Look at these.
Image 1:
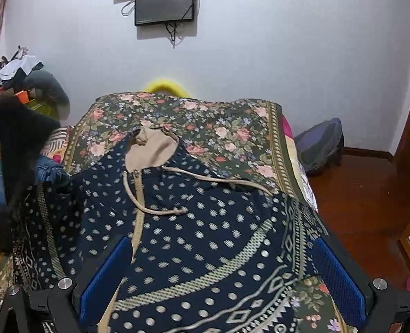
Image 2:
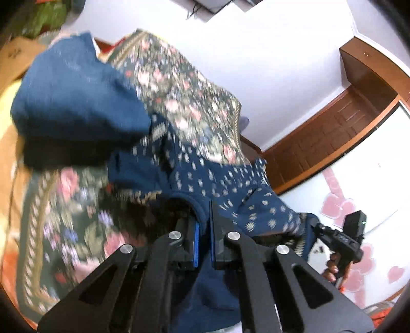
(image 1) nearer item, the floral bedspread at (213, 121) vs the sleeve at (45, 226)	The sleeve
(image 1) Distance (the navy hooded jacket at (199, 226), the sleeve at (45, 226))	30.4 centimetres
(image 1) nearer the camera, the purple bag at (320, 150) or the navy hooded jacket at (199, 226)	The navy hooded jacket
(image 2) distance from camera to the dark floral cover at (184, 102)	44.8 centimetres
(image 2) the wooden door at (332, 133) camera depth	158.1 centimetres
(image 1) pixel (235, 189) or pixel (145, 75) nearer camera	Pixel (235, 189)
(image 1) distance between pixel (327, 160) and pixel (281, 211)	123.5 centimetres
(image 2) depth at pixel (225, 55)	121.5 centimetres
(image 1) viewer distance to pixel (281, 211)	30.8 centimetres
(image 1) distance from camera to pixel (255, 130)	69.4 centimetres
